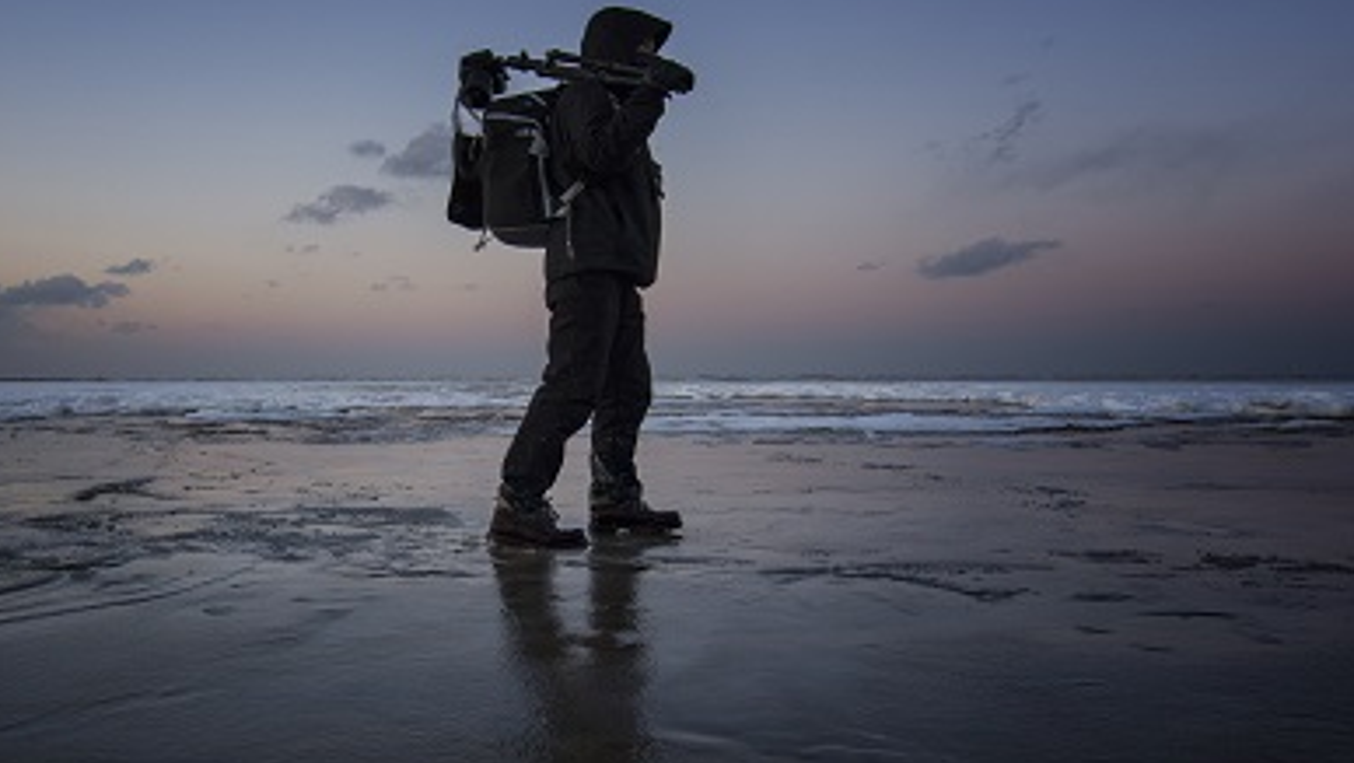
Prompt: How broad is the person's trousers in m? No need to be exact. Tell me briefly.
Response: I'd estimate 0.4 m.

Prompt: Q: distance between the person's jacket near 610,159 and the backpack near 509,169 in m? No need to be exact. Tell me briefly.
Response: It comes to 0.4 m.

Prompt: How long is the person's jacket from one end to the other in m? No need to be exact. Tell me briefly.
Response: I'd put the person's jacket at 0.9 m.

